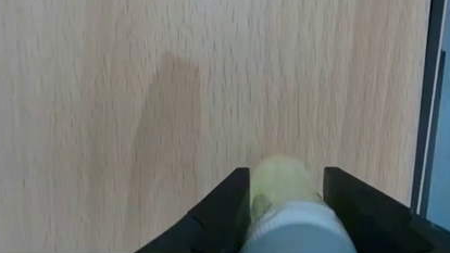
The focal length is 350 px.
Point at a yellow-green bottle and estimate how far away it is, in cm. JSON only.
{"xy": [286, 228], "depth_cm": 7.4}
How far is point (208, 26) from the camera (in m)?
0.13
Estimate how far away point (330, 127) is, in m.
0.14
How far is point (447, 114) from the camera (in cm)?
113.3
